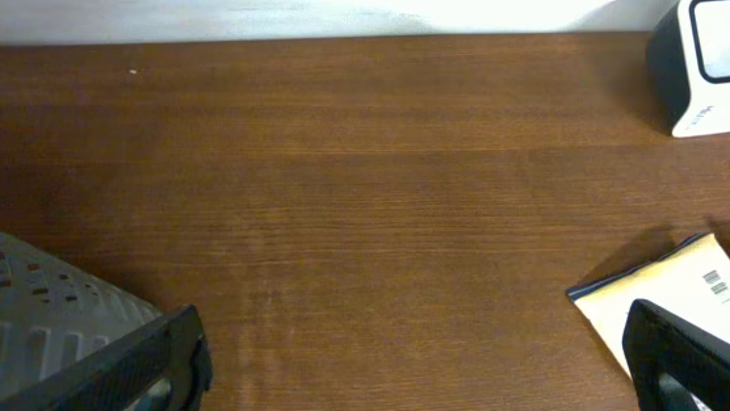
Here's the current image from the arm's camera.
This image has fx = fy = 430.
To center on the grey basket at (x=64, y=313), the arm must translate left.
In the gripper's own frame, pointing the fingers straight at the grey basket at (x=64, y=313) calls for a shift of 18 cm left and 9 cm down.
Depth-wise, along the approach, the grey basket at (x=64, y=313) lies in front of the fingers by 9 cm.
